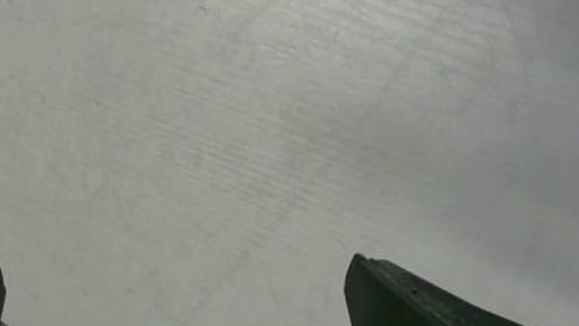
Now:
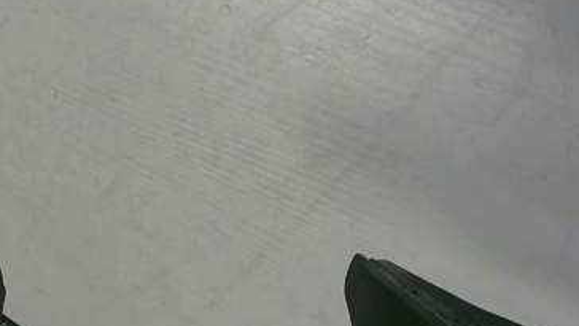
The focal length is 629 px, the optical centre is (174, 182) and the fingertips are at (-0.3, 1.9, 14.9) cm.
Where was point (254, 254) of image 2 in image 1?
[240, 253]
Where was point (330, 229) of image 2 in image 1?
[311, 225]
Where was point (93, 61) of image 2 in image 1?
[77, 67]
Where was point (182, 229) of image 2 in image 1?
[169, 230]
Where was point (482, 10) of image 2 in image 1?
[443, 3]
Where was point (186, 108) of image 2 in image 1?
[168, 110]
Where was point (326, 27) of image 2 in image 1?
[297, 26]
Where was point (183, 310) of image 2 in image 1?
[174, 312]
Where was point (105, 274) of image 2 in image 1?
[98, 278]
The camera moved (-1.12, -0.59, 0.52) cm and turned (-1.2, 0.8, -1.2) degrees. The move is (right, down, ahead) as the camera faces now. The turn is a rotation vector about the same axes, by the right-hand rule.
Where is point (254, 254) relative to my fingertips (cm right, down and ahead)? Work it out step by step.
In image 1: (240, 253)
Lens distortion: small
Without the rotation = (240, 253) rotated by (1.2, -0.8, 1.2) degrees = (230, 241)
Parallax in x = 230 − 254 = -24 px
Pixels from centre = 230 − 174 = 56 px
Depth = (focal length × move right − pixels from centre × move ahead) / parallax = (629 × (-1.12) − 56 × 0.52) / (-24) = (-704.48 − 29.12) / (-24) = -733.6 / (-24) = 30.6 cm
Right of the camera = (x − centre x) × depth / focal length = (254 − 174) × 30.6 / 629 = 3.9 cm
Down from the camera = (y − centre y) × depth / focal length = (254 − 182) × 30.6 / 629 = 3.5 cm
From the fingertips = (right, down, depth) − fingertips = (3.9, 3.5, 30.6) − (-0.3, 1.9, 14.9) = (4.2, 1.6, 15.7) cm
Between the fingers? no
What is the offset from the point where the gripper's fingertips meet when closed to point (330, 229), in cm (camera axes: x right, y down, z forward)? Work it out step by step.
In image 1: (311, 225)
Lens distortion: small
Without the rotation = (311, 225) rotated by (1.2, -0.8, 1.2) degrees = (301, 214)
Parallax in x = 301 − 330 = -29 px
Pixels from centre = 301 − 174 = 127 px
Depth = (focal length × move right − pixels from centre × move ahead) / parallax = (629 × (-1.12) − 127 × 0.52) / (-29) = (-704.48 − 66.04) / (-29) = -770.52 / (-29) = 26.6 cm
Right of the camera = (x − centre x) × depth / focal length = (330 − 174) × 26.6 / 629 = 6.6 cm
Down from the camera = (y − centre y) × depth / focal length = (229 − 182) × 26.6 / 629 = 2.0 cm
From the fingertips = (right, down, depth) − fingertips = (6.6, 2.0, 26.6) − (-0.3, 1.9, 14.9) = (6.9, 0.1, 11.7) cm
Between the fingers? no
